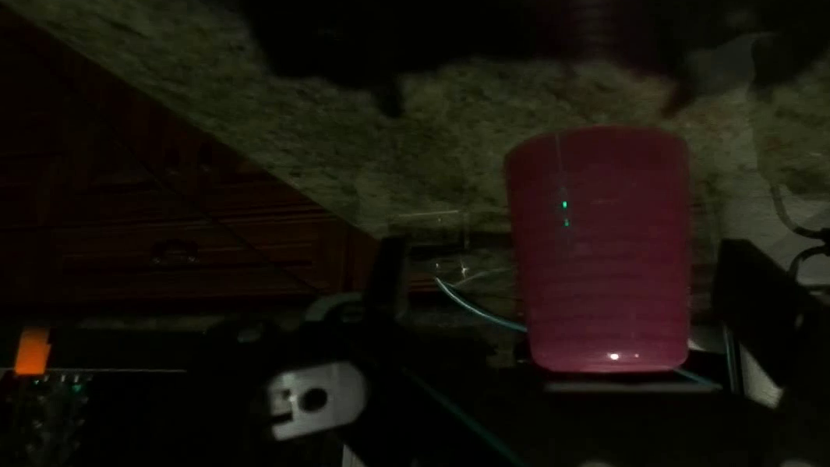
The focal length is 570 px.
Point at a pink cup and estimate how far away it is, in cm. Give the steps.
Position in the image: (602, 250)
Opposite edges: (515, 252), (690, 247)
Size in the image = √((690 - 515)² + (252 - 247)²) = 175 px
Real size ≈ 6.5 cm
Distance from the camera = focal length × real size / size in the image = 570 × 6.5 / 175 = 21.2 cm
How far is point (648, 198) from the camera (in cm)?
20.5
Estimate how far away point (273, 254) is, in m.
1.035
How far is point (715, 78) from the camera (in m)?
0.179
